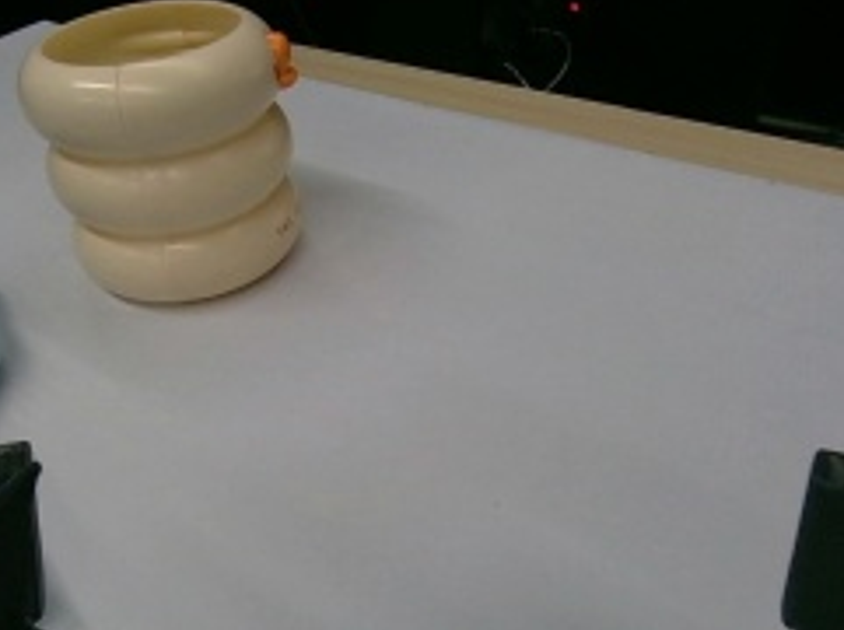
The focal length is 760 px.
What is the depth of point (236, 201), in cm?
30.1
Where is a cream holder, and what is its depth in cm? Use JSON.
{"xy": [148, 85], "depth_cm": 26.6}
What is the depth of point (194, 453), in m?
0.262
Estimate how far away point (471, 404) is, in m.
0.263
